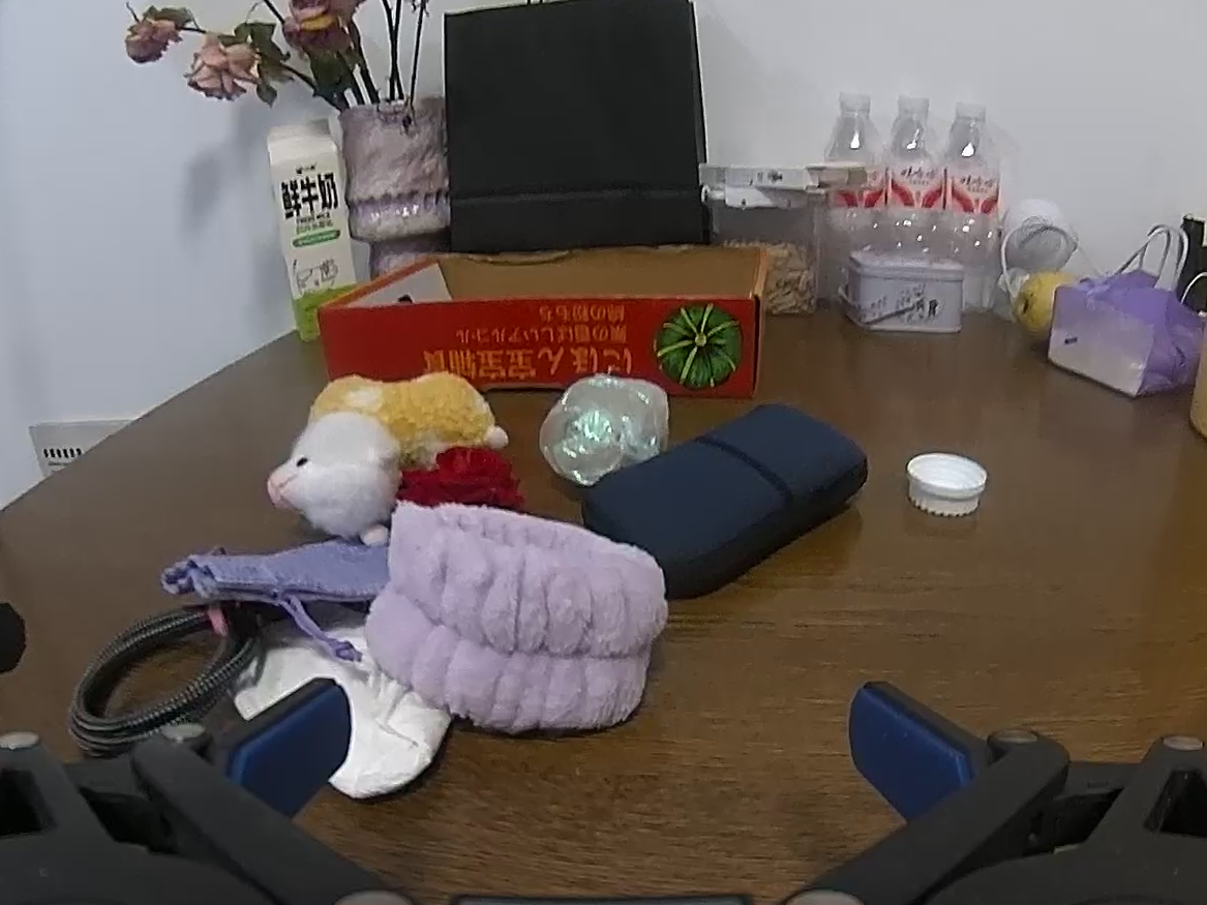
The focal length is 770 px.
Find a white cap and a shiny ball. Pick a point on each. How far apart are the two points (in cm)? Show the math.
White cap: at (944, 481), depth ≈ 35.4 cm
Shiny ball: at (606, 427), depth ≈ 36.4 cm
Gap across the image ≈ 16.8 cm
Depth gap = 36.4 - 35.4 = 1.0 cm
Total distance = sqrt(gap across the image^2 + depth gap^2) = sqrt(16.8^2 + 1.0^2) = 16.8 cm
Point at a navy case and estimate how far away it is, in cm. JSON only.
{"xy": [725, 494], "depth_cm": 32.3}
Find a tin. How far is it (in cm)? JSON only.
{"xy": [903, 290], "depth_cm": 64.7}
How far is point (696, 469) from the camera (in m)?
0.337
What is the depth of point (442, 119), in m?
0.710
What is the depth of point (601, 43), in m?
0.626
